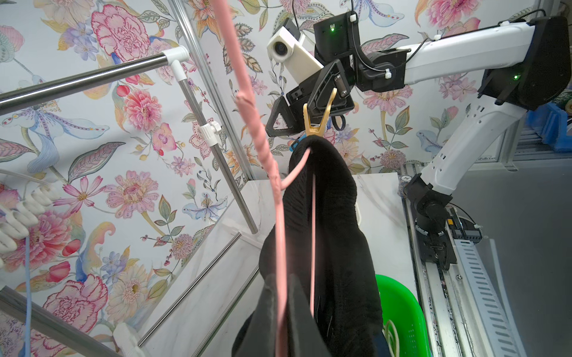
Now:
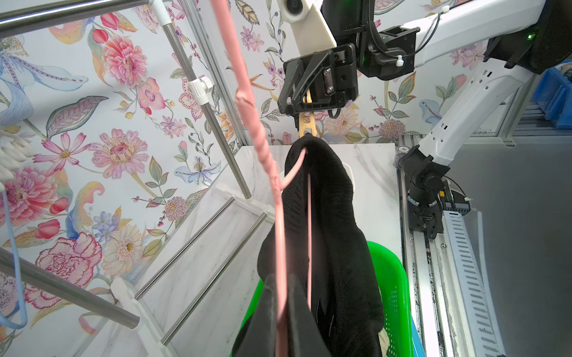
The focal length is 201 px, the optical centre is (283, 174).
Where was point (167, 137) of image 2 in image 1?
[177, 176]
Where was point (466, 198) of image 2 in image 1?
[475, 225]
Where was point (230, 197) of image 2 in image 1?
[237, 232]
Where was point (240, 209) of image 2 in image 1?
[247, 244]
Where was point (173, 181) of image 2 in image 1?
[181, 218]
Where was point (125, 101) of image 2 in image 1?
[141, 145]
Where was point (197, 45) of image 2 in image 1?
[207, 92]
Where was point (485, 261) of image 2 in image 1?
[506, 293]
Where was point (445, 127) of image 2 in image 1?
[444, 157]
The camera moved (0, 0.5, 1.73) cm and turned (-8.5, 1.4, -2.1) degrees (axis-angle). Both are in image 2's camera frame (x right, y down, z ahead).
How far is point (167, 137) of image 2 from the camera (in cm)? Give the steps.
Same point in image 1: (177, 176)
Lens distortion: small
Corrected for the turn = (177, 176) rotated by (8.5, -1.4, 2.1) degrees = (170, 142)
Disparity in y = 142 - 137 = 5 px, too small to triangulate
Estimated depth: about 72.5 cm
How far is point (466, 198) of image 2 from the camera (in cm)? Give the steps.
Same point in image 1: (475, 225)
Lens distortion: small
Corrected for the turn = (475, 225) rotated by (8.5, -1.4, 2.1) degrees = (459, 200)
Disparity in x = 459 - 466 = -7 px, too small to triangulate
Estimated depth: about 52.4 cm
